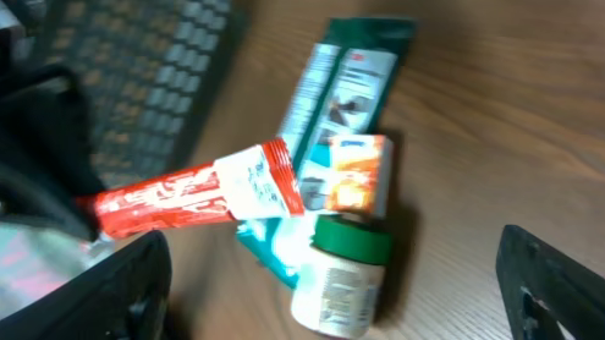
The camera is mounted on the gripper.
For reaching the jar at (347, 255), does the green packet go up or down in the picture?
down
On which side of the green packet do the gripper's jaws appear in the photo, left or right?
left
Tell me if the fingertips are on the left or right side of the jar as seen in the image.
left
